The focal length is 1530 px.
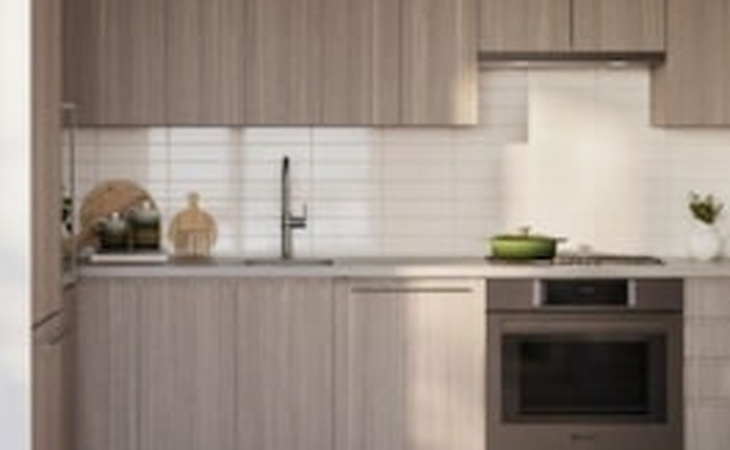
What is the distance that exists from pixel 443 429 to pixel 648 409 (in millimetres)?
858

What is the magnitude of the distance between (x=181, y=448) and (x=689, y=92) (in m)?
2.68

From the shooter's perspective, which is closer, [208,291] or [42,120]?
[42,120]

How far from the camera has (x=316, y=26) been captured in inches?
261

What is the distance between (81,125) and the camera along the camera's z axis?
6.56 metres

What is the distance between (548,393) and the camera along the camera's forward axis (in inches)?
253

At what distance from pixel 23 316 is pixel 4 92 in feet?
2.37

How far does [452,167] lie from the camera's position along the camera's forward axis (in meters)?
7.03

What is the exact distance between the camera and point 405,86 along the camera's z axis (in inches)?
262

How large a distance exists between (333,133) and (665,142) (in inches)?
59.6

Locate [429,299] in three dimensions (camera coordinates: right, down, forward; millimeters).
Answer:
(268, 310, 6378)

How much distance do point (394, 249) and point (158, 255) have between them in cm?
113

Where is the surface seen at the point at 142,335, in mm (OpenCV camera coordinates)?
(-922, 458, 6295)

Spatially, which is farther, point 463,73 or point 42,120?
point 463,73

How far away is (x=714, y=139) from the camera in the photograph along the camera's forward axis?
7031 millimetres

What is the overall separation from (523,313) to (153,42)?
1.97 m

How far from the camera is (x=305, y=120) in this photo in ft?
21.8

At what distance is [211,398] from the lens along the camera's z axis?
6341mm

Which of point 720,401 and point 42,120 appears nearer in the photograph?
point 42,120

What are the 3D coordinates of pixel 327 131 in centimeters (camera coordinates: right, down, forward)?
(-17, -43, 697)

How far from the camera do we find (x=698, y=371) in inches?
253
